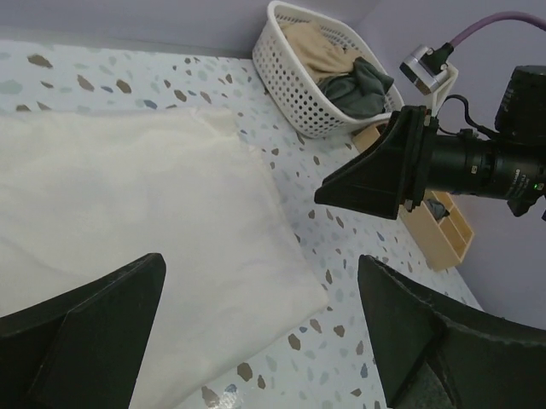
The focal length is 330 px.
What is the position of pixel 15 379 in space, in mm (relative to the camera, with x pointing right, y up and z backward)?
(-51, -33, -64)

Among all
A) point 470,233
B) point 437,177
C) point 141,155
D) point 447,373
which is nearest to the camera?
point 447,373

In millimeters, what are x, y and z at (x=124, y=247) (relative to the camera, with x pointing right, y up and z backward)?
(-135, -35, -290)

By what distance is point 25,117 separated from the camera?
0.936ft

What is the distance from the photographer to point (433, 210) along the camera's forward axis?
648 mm

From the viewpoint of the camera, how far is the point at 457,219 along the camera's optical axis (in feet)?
2.38

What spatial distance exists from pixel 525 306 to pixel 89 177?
0.85 metres

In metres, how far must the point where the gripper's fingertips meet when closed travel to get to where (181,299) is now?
0.18

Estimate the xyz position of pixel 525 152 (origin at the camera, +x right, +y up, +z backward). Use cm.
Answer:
(22.1, 5.0, -29.5)

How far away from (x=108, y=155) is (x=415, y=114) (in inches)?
11.13

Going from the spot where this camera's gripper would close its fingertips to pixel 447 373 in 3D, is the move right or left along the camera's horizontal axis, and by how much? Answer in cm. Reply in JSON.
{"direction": "right", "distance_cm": 4.5}

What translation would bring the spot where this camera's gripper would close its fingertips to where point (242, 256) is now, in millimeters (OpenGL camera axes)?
(-31, -29, -216)

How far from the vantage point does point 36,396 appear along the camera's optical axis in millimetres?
69

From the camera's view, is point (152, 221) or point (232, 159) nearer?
point (152, 221)

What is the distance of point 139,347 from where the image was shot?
120mm

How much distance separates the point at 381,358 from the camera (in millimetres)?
115

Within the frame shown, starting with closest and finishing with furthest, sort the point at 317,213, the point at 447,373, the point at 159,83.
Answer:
the point at 447,373 < the point at 159,83 < the point at 317,213

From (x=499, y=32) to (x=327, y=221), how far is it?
1.655 feet

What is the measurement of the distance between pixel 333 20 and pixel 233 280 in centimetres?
58.5

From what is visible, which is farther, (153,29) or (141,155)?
(153,29)

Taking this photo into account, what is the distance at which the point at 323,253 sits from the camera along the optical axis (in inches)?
18.04

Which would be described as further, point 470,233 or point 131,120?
point 470,233

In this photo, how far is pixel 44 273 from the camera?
24.4 cm

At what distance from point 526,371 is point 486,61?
0.76m

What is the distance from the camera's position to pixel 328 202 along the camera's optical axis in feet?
1.08

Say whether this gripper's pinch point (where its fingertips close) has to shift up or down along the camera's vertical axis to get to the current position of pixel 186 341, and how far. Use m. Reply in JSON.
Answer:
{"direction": "down", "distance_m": 0.091}

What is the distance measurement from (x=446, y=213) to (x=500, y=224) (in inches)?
5.55
